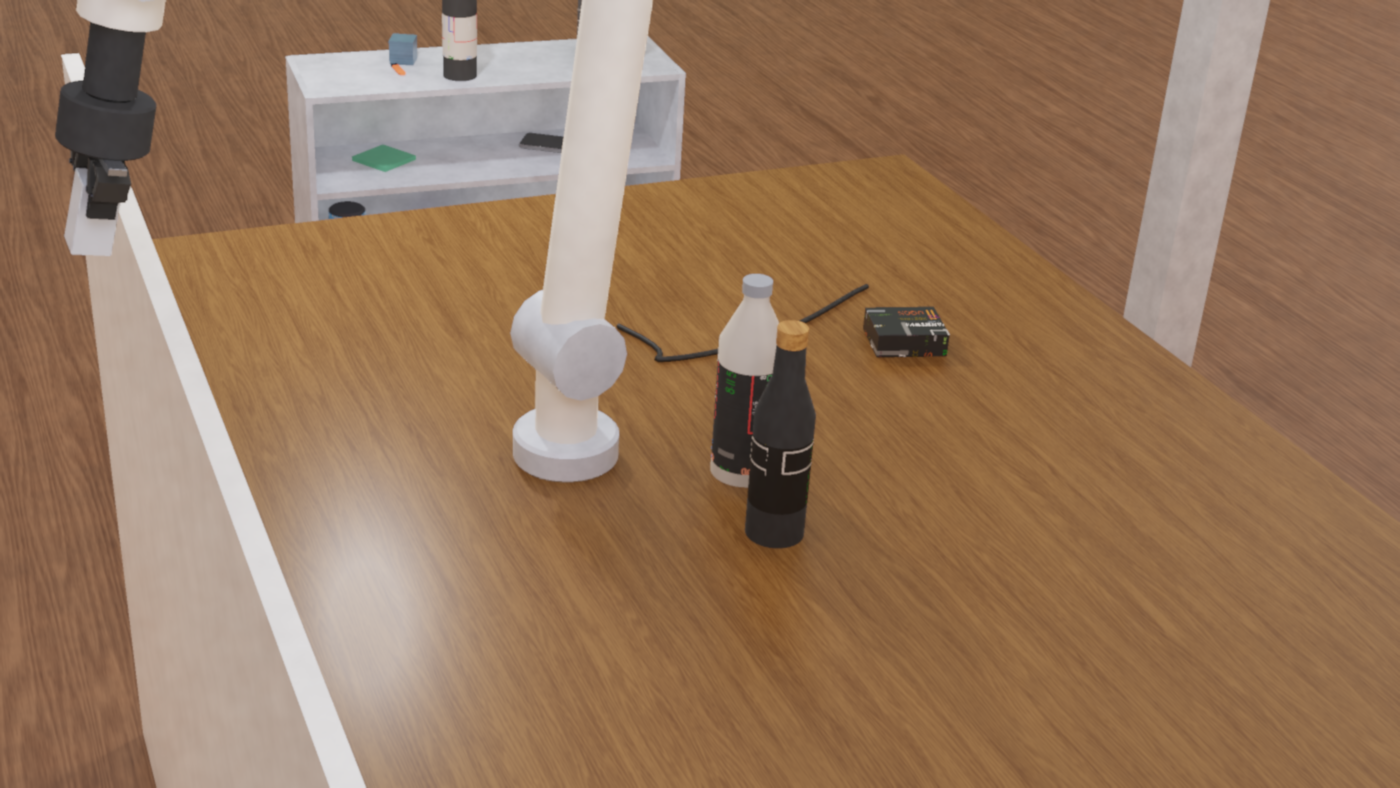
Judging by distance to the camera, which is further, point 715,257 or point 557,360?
point 715,257

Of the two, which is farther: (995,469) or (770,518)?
(995,469)

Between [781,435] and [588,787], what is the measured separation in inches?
16.37

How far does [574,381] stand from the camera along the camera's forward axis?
181.5 centimetres

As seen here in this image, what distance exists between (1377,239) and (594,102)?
344.8 cm

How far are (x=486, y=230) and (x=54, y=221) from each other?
7.347 ft

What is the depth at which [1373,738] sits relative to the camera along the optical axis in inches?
62.12

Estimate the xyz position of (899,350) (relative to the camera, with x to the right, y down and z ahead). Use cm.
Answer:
(23.9, -5.2, 215.2)

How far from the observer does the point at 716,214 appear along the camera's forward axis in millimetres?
2501

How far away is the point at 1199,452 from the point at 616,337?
675mm

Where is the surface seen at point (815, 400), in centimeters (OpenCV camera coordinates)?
(13.2, 0.7, 205.3)

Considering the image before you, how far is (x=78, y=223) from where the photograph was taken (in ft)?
4.897

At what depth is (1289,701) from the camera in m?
1.617

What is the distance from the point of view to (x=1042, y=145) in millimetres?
5077

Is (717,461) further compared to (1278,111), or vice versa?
(1278,111)

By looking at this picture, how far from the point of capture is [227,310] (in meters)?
2.165

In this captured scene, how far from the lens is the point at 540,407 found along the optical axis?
1863mm
